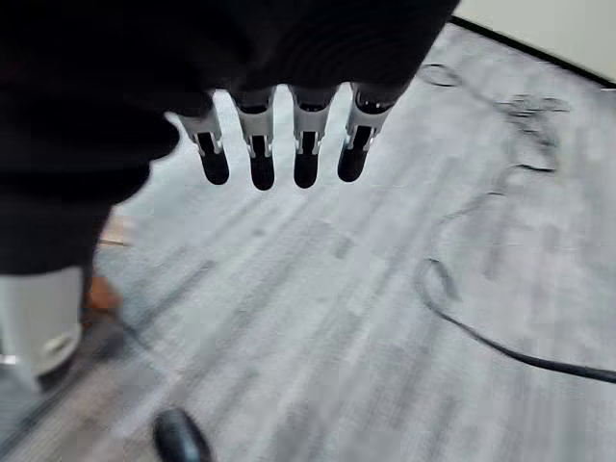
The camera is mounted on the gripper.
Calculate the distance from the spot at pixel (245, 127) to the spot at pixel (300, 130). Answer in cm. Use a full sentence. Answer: The distance separating the spot at pixel (245, 127) and the spot at pixel (300, 130) is roughly 2.6 cm.
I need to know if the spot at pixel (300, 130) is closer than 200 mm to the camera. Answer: yes
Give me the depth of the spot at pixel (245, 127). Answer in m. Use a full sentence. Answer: The depth of the spot at pixel (245, 127) is 0.142 m.
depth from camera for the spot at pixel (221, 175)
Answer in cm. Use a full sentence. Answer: The spot at pixel (221, 175) sits 17.2 cm from the camera.
